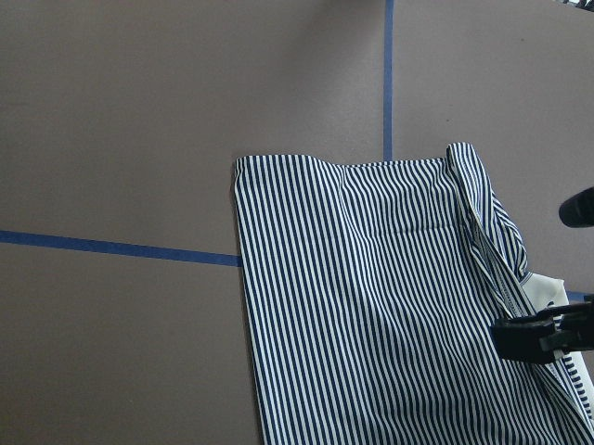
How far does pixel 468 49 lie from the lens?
1.714 feet

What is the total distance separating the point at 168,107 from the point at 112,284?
0.17 m

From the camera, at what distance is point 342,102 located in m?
0.46

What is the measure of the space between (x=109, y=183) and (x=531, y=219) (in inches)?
17.49

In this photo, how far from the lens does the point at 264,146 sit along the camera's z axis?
0.43 meters

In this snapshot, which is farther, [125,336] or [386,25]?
[386,25]

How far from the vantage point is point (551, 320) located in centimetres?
31.5

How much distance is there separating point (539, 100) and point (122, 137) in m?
0.48

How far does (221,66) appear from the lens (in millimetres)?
438

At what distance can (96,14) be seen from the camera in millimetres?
419

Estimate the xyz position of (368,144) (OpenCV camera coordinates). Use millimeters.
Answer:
(75, -86, 458)

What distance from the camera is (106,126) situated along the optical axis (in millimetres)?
395

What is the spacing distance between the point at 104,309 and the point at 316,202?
0.692 feet

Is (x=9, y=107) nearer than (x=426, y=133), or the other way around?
(x=9, y=107)

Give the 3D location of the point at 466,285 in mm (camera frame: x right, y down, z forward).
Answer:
(172, 61, 440)

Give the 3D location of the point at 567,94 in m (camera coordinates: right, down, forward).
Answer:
(0.342, -0.166, 0.545)

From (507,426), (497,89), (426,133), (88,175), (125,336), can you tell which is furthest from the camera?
(497,89)

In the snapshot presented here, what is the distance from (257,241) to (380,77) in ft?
0.77

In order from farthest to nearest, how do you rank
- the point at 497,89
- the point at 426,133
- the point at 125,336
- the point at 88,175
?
the point at 497,89 → the point at 426,133 → the point at 88,175 → the point at 125,336

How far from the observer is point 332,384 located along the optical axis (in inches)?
15.17

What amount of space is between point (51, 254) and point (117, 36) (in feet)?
0.72

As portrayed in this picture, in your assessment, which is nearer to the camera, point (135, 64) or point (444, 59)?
point (135, 64)

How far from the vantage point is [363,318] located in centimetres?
40.6
